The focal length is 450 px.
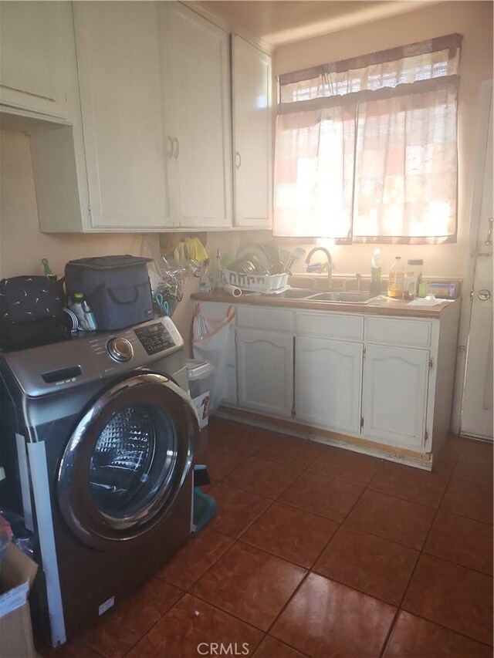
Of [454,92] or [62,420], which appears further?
[454,92]

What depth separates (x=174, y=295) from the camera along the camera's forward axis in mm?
2422

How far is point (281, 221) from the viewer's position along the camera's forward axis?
10.2 feet

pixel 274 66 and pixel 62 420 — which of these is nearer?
pixel 62 420

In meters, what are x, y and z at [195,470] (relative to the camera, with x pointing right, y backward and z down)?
(-0.24, -2.10, 0.66)

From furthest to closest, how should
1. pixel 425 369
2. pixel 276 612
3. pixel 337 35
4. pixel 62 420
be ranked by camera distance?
pixel 337 35 > pixel 425 369 > pixel 276 612 > pixel 62 420

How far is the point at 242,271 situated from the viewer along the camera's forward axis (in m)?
2.89

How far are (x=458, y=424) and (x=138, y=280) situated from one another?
7.02 feet

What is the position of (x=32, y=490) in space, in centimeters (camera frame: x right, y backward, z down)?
(-60, -127, 45)

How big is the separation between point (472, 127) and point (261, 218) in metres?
1.33

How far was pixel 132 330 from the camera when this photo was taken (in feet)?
5.22

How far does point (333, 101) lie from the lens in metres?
2.82

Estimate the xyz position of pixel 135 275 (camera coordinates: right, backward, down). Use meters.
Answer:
(-0.42, -1.71, -0.20)

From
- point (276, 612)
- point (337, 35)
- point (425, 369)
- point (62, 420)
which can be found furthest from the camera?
point (337, 35)

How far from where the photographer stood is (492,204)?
98.1 inches

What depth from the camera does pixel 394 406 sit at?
237 cm

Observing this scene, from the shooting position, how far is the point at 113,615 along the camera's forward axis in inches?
60.1

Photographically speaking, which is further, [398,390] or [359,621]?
[398,390]

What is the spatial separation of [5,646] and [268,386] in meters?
1.83

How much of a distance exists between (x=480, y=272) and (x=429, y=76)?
1.14 metres

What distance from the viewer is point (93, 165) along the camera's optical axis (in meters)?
1.84

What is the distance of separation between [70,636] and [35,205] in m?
1.61

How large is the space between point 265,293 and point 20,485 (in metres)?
1.81
